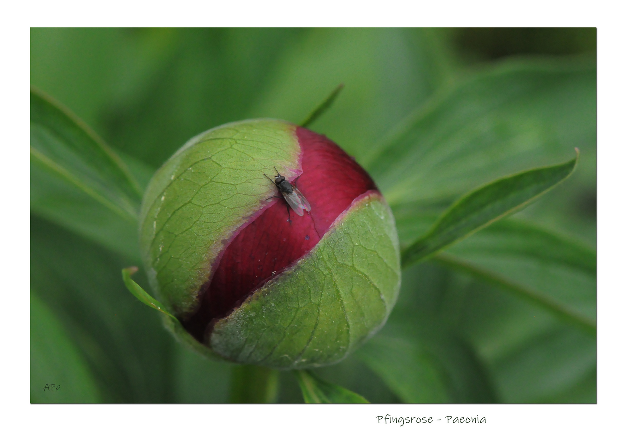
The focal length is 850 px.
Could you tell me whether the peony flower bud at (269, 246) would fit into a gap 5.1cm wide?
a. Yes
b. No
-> a. Yes
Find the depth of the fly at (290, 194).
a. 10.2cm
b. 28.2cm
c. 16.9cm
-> a. 10.2cm
